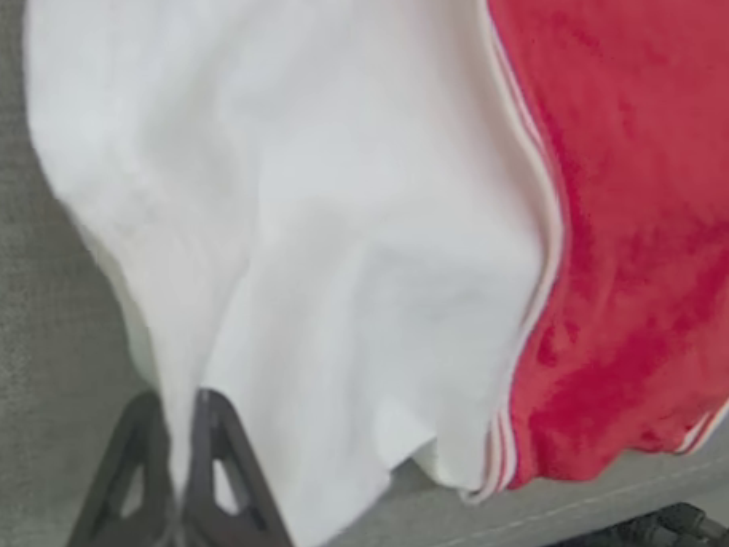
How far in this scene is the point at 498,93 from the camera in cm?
17.4

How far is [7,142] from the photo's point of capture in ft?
0.416

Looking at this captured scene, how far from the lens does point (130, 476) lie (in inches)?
3.37

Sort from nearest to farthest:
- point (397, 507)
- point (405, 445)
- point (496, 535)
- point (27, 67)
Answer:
point (27, 67), point (405, 445), point (397, 507), point (496, 535)

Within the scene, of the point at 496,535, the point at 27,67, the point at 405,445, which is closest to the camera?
the point at 27,67

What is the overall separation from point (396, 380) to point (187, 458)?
0.080 metres

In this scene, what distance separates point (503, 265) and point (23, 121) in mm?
97

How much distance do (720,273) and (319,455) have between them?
0.119 m

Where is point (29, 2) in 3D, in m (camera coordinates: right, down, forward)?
(-0.054, -0.045, 0.124)

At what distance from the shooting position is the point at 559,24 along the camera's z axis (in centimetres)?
19.1

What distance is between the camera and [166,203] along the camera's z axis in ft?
0.426

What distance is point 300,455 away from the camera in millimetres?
138

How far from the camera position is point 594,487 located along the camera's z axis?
22.9 cm

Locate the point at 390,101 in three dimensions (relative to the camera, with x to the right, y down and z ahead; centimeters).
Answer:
(0.4, -3.3, 16.3)

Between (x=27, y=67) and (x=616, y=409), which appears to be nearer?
(x=27, y=67)

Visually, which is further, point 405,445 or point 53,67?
point 405,445

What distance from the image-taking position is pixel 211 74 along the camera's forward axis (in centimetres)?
13.9

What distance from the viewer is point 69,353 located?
0.438 ft

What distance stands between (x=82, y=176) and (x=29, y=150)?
0.014 m

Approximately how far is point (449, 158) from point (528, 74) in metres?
0.030

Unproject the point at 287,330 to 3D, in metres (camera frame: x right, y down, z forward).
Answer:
(-0.013, 0.010, 0.141)

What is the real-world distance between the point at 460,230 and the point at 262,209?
1.65 inches

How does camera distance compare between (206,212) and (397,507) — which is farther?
(397,507)
